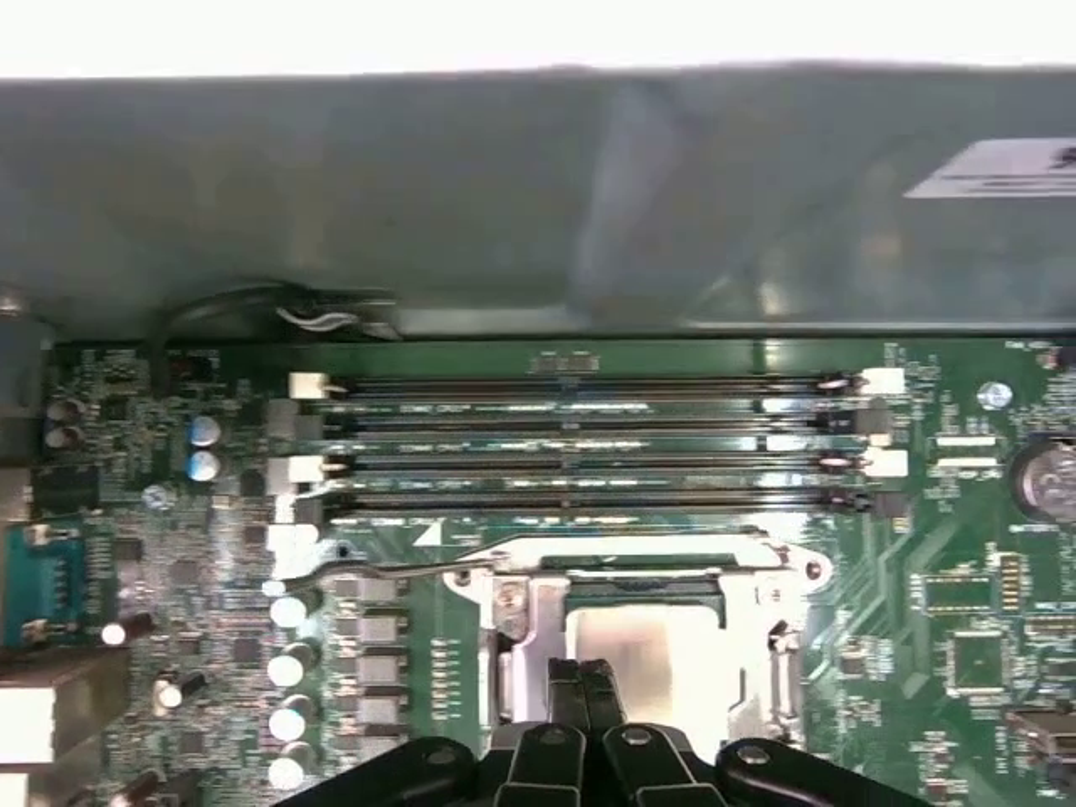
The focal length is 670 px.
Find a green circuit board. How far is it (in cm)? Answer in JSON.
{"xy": [942, 557], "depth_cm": 18.0}
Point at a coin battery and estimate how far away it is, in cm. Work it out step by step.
Pixel: (1051, 479)
Edges: (1043, 439), (1043, 520)
Apparent span = 520 - 439 = 81 px
Real span ~ 2.2 cm
Depth = focal length * real span / apparent span = 670 * 2.2 / 81 = 18.2 cm
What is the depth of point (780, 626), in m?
0.173
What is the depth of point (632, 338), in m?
0.182
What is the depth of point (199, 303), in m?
0.138
